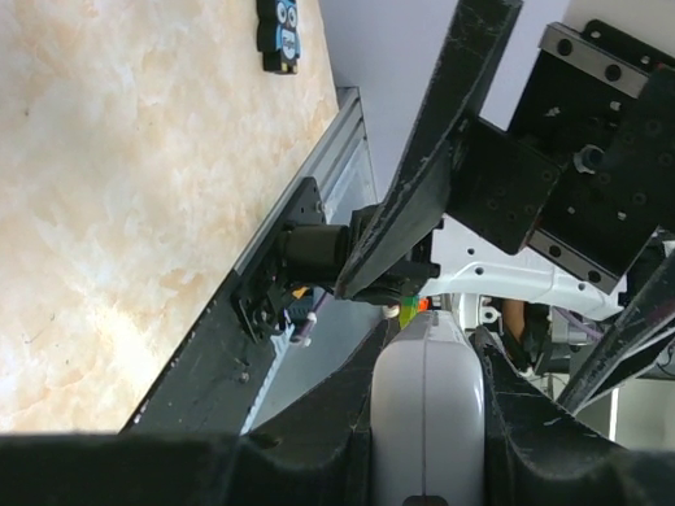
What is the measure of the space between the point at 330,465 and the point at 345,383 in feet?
0.14

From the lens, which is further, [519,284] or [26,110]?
[519,284]

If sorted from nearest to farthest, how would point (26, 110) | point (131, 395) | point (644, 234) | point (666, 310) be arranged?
point (666, 310) → point (644, 234) → point (26, 110) → point (131, 395)

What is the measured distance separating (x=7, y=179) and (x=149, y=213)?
10.3 centimetres

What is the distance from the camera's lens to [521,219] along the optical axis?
9.03 inches

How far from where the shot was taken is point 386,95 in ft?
2.54

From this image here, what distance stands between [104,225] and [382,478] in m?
0.31

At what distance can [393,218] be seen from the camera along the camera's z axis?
20.2 cm

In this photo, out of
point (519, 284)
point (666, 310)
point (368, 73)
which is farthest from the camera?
point (368, 73)

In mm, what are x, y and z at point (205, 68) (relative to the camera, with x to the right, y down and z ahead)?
(-97, -139, 447)

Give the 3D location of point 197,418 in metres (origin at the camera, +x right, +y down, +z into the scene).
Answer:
(-0.103, 0.125, 0.443)

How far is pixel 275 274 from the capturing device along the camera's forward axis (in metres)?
0.55

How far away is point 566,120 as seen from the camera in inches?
8.33

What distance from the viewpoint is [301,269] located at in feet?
1.79

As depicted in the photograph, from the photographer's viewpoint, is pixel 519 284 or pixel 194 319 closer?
pixel 194 319

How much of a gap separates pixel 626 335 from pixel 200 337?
343 millimetres

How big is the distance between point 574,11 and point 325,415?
0.18m

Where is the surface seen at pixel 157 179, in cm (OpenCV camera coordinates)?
(-11.7, -4.9, 39.9)

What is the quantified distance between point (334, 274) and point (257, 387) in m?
0.12

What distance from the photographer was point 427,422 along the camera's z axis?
0.251 feet

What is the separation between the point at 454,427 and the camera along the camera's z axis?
0.08 m

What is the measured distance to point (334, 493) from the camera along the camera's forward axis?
2.49 inches

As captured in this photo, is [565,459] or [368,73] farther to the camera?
[368,73]
